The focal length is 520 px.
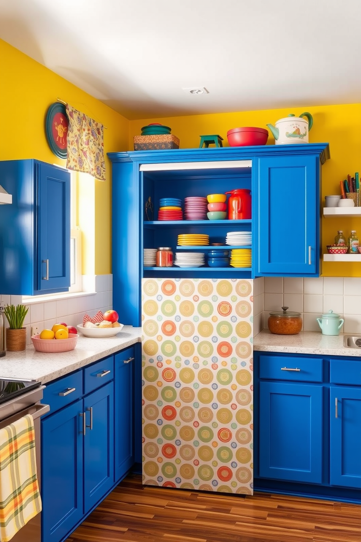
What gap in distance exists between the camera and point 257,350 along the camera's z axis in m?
3.34

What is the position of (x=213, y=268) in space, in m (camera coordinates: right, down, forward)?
(0.24, -0.01, 3.81)

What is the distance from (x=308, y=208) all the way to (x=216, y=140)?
2.86 feet

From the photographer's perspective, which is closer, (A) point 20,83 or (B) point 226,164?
(A) point 20,83

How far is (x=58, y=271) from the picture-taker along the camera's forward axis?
289cm

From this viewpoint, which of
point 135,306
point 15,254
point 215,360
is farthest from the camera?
point 135,306

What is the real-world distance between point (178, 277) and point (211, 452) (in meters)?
1.46

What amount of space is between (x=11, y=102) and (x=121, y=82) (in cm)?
84

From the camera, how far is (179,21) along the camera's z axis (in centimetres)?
256

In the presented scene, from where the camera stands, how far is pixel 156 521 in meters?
2.88

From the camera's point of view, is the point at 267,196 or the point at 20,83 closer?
the point at 20,83

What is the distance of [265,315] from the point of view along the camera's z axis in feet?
13.4

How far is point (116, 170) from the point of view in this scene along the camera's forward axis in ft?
13.1

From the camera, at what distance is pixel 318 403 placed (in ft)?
10.6

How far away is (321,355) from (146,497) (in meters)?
1.40

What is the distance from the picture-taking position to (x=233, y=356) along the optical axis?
3209 millimetres

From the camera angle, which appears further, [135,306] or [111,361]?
[135,306]

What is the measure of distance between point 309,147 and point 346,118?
643 mm

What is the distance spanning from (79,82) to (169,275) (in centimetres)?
161

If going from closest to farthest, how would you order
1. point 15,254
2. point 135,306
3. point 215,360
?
point 15,254 → point 215,360 → point 135,306

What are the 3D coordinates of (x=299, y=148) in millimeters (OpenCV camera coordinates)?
(803, -827, 3482)

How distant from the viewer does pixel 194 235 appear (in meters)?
3.87

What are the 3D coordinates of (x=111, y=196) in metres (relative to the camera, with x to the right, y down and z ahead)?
(-0.54, -0.59, 4.04)
